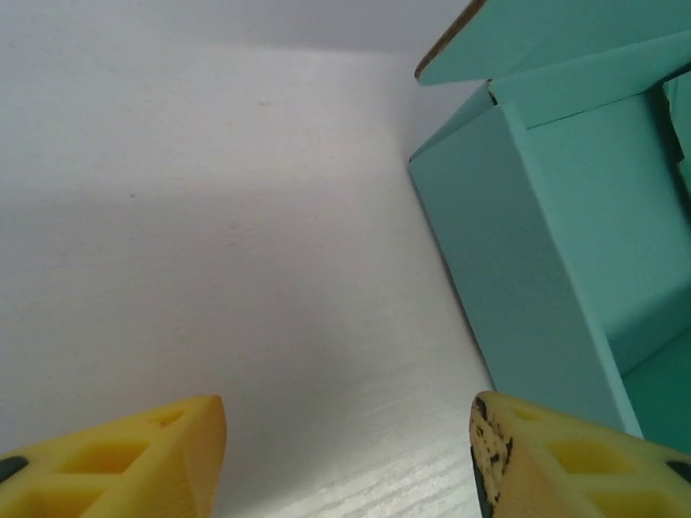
**Question:** Tell me whether the box at <569, 178> sits left of the fingers.
**Answer:** No

**Question:** For alignment with the box at <569, 178>, how much vertical motion in the tool frame does the gripper need? Report lengths in cm.
**Answer:** 2.8 cm up in the wrist view.

**Question:** Tell me how much farther the gripper must advance to line up with the box at <569, 178>. Report lengths in cm.
**Answer:** About 9.2 cm, forward only.

